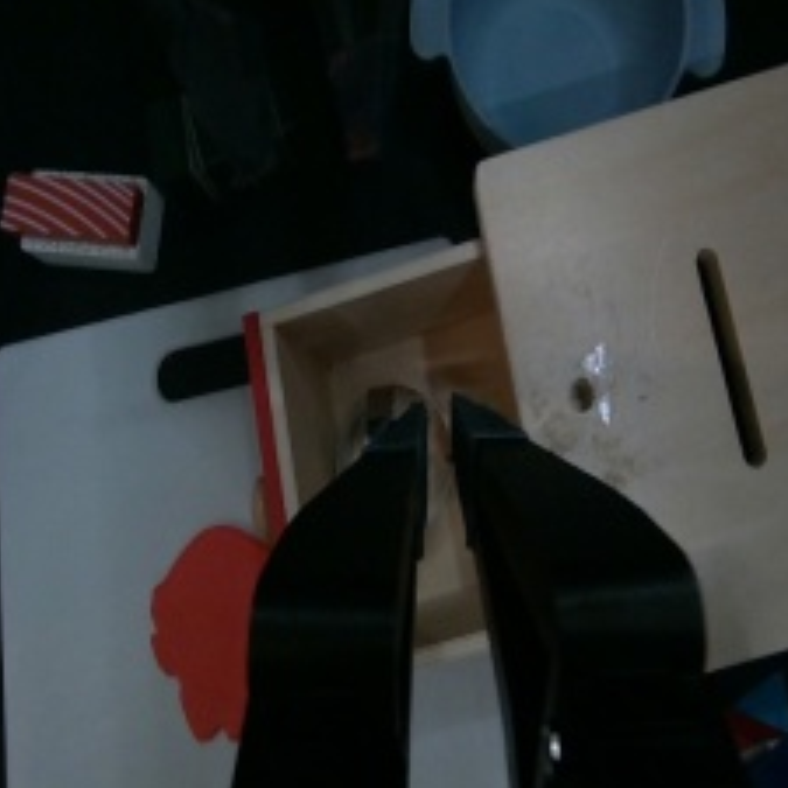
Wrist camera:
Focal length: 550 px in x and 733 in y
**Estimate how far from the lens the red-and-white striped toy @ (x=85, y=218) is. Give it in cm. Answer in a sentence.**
In this image, the depth of the red-and-white striped toy @ (x=85, y=218) is roughly 29.3 centimetres.

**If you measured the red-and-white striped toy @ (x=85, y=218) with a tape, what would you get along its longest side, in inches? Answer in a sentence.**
The longest measurement of the red-and-white striped toy @ (x=85, y=218) is around 3.3 inches.

